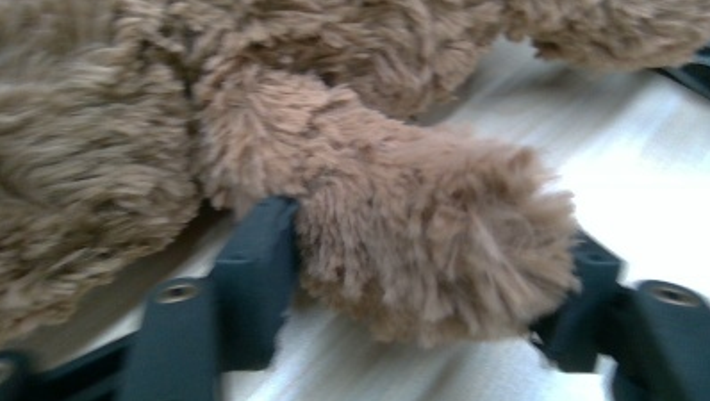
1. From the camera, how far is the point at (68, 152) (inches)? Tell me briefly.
Somewhere near 3.8in.
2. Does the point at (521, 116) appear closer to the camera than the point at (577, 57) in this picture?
No
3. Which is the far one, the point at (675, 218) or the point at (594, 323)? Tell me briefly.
It's the point at (675, 218).
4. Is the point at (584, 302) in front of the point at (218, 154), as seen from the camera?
Yes
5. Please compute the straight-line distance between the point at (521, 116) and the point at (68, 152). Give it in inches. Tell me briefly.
They're about 6.7in apart.
